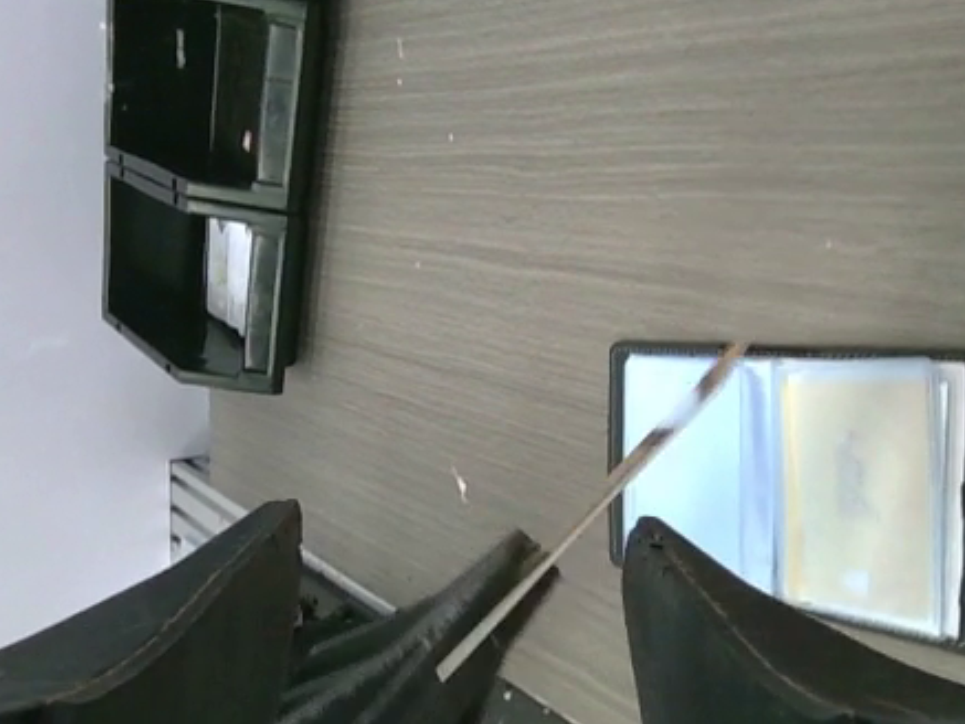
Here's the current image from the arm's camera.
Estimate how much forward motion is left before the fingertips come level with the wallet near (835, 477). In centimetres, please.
10.6 centimetres
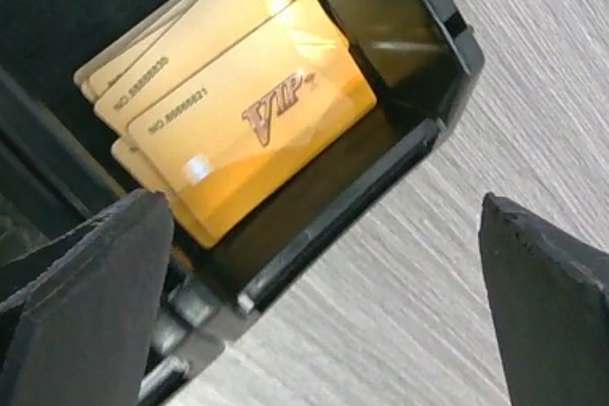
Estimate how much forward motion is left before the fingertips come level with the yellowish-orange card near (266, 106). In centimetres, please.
7.7 centimetres
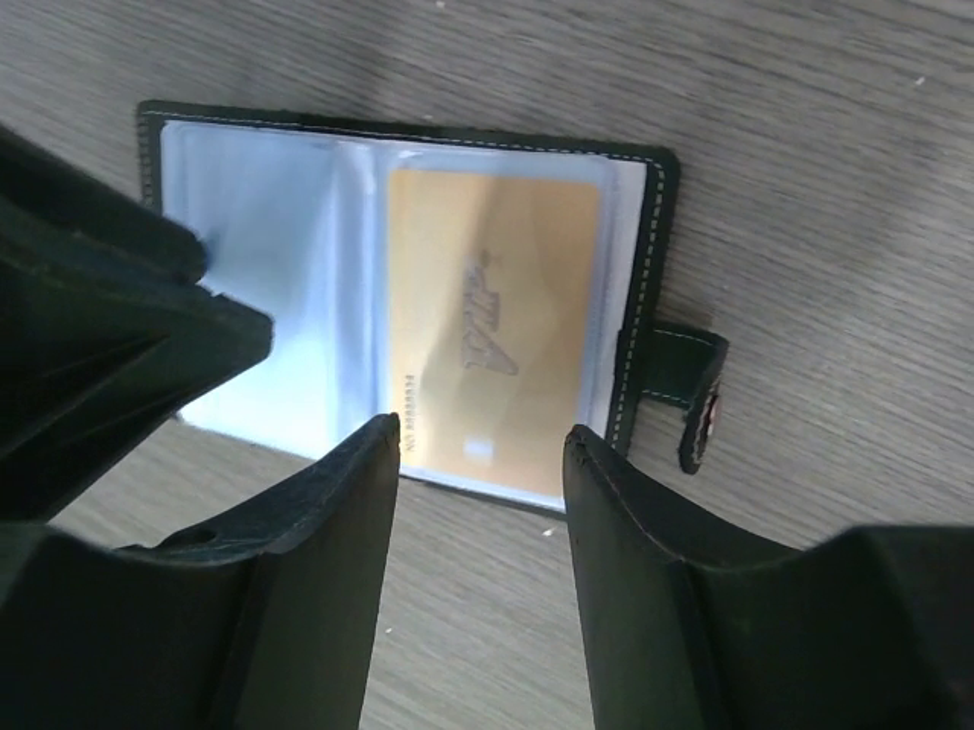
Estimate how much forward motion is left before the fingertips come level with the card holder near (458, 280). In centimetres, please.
3.4 centimetres
